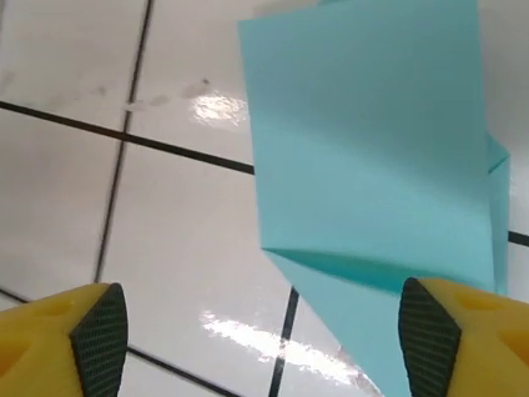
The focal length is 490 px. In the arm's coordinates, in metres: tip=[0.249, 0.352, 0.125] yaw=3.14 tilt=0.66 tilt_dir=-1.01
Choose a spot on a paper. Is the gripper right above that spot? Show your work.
Paper: pixel (382, 172)
Where the gripper would land: (365, 235)
Gap right in the picture ≈ 0.008 m
Gap up in the picture ≈ 0.024 m
Picture right, in the arm's axes = (cos(yaw), sin(yaw)) = (cos(3.14), sin(3.14)) = (-1.000, 0.002)
Picture up, in the arm's axes = (-sin(yaw), cos(yaw)) = (-0.002, -1.000)
Move = gap right × picture right + gap up × picture up = 0.008 × (-1.000, 0.002) + 0.024 × (-0.002, -1.000) = (-0.008, -0.024) m
Goal = tip + move = (0.249, 0.352) + (-0.008, -0.024) = (0.241, 0.328) m
Length of the move = √((-0.008)² + (-0.024)²) = 0.025 m
Lined up (within 0.02 m)? 0.025 ≥ 0.02, so no
